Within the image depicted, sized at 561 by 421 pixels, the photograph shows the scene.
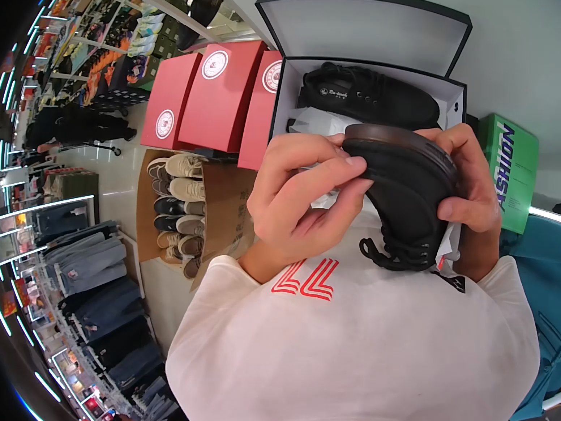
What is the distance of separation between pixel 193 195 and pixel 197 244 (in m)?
0.263

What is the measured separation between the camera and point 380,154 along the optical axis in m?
0.122

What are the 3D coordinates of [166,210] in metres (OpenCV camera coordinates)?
(-0.628, -0.002, 1.101)

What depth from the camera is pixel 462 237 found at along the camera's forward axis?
9.53 inches

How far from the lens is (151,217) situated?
1.133m

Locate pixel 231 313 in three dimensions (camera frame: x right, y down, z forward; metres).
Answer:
(-0.059, 0.117, 0.230)

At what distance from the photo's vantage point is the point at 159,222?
120.1cm

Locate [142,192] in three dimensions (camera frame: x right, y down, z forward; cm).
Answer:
(-75.6, -9.8, 103.6)

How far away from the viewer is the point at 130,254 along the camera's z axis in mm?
2429

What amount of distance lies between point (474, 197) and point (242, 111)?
53.1cm

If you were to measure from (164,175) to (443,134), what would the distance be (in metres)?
1.145

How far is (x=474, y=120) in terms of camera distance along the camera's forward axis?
482mm

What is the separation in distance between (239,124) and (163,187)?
2.352ft

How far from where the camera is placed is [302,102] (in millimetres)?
420

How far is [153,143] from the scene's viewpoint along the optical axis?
66.0 centimetres

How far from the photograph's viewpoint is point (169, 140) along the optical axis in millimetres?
622
